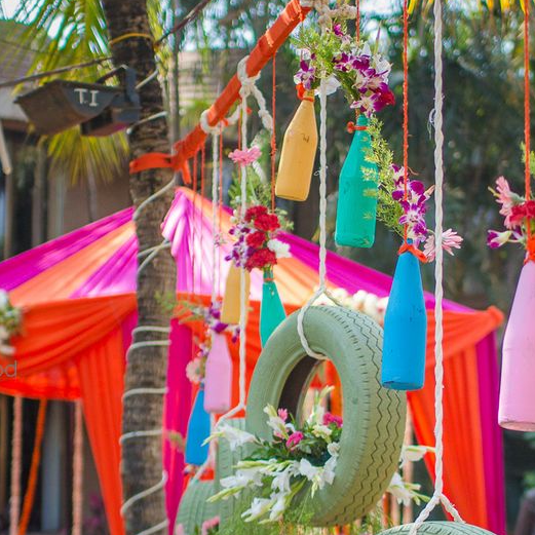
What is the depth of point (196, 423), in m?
4.152
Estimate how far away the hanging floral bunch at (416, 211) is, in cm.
236.7
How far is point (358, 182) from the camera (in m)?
2.664
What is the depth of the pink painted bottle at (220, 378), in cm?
393.2
